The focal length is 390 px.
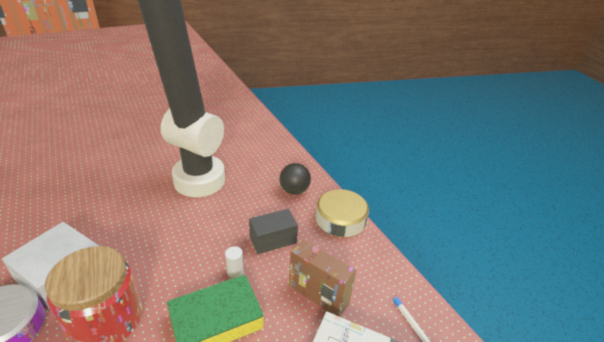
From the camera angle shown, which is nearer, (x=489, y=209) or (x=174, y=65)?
(x=174, y=65)

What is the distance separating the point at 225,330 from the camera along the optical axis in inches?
17.99

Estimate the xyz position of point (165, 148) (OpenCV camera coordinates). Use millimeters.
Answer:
(-278, -46, 799)

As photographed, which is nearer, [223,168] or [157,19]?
[157,19]

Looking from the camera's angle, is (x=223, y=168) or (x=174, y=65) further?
(x=223, y=168)

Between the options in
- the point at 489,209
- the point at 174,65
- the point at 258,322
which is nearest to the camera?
the point at 258,322

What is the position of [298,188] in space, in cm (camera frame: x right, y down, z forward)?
(-0.5, 3.0, 67.2)

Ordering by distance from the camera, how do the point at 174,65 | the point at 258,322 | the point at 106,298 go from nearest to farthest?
the point at 106,298, the point at 258,322, the point at 174,65

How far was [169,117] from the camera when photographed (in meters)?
0.63

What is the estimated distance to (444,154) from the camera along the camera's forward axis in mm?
2316

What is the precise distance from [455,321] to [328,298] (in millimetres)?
172

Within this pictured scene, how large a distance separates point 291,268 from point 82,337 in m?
0.25

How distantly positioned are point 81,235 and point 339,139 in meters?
1.94

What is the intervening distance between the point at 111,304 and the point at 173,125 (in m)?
0.29

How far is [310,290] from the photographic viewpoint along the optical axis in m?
0.52

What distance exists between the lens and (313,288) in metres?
0.51

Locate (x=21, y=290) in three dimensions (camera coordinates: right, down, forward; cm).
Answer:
(-34.3, 14.6, 47.8)

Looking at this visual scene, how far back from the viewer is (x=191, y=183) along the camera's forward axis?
0.66m

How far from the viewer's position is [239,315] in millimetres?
472

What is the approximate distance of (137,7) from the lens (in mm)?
2393

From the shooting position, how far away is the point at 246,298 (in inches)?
19.35

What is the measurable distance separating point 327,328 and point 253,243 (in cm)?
19.2

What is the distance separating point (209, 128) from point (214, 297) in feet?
0.88
